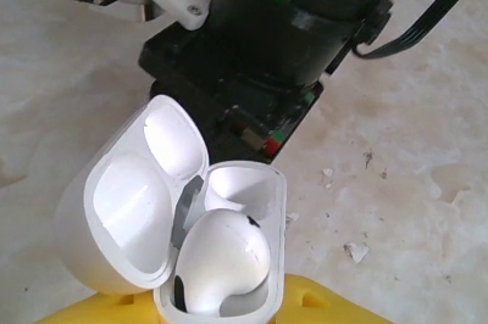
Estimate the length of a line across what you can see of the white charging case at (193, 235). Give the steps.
Real size ≈ 3.8 cm
Opposite edges: (89, 164), (282, 296)
Size in the image = √((282 - 89)² + (296 - 164)²) = 234 px
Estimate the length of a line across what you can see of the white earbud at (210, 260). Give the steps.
Real size ≈ 1.4 cm
Opposite edges: (180, 253), (266, 275)
Size in the image = √((266 - 180)² + (275 - 253)²) = 89 px
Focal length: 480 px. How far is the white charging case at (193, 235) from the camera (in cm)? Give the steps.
Distance = focal length × real size / size in the image = 480 × 3.8 / 234 = 7.8 cm
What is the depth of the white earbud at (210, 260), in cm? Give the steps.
Distance = focal length × real size / size in the image = 480 × 1.4 / 89 = 7.6 cm
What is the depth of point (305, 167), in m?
0.32
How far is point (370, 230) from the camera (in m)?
0.30
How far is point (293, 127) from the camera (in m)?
0.20
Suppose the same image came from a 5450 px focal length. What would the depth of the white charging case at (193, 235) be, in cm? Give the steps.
Distance = focal length × real size / size in the image = 5450 × 3.8 / 234 = 88.5 cm
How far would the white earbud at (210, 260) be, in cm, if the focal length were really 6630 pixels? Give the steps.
Distance = focal length × real size / size in the image = 6630 × 1.4 / 89 = 104.3 cm
